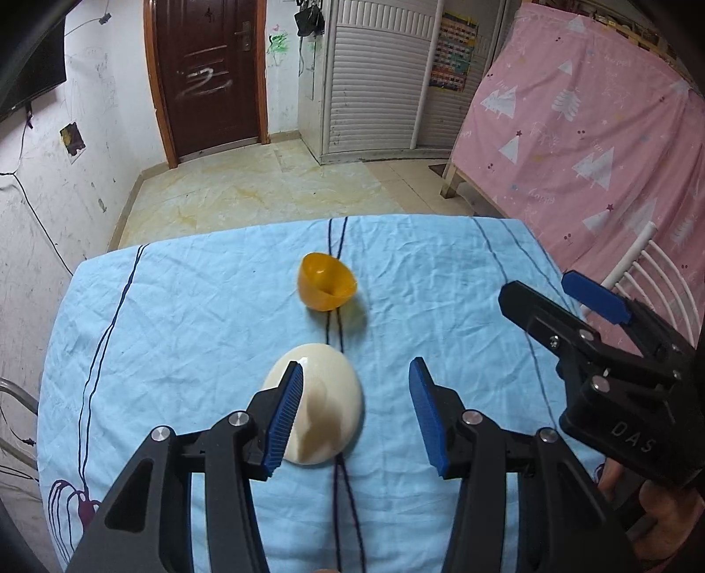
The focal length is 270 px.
- camera to the point at (266, 203) distance pls
A rough figure will do.
- Approximately 145 centimeters.
- Depth comparison between the point at (373, 458) and the point at (559, 247): which is farther?
- The point at (559, 247).
- farther from camera: the point at (317, 271) or the point at (424, 187)?
- The point at (424, 187).
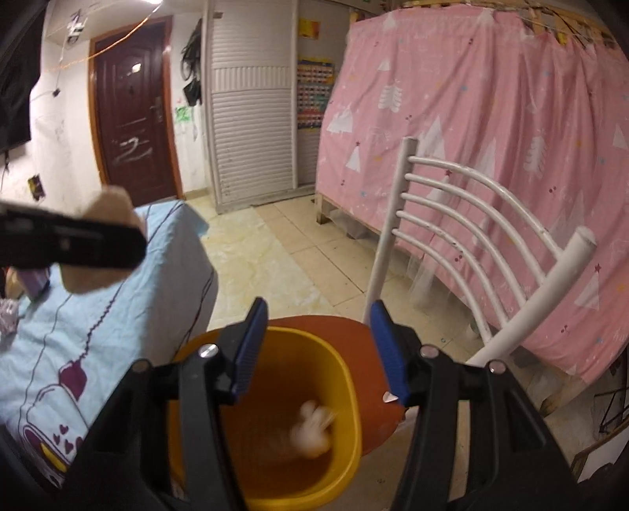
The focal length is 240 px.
- camera to the point at (313, 40) distance pls
A rough figure will do.
- Approximately 156 centimeters.
- Depth comparison between the point at (205, 436) and the point at (128, 171): which is farther?
- The point at (128, 171).
- farther from camera: the point at (374, 137) or the point at (165, 340)?
- The point at (374, 137).
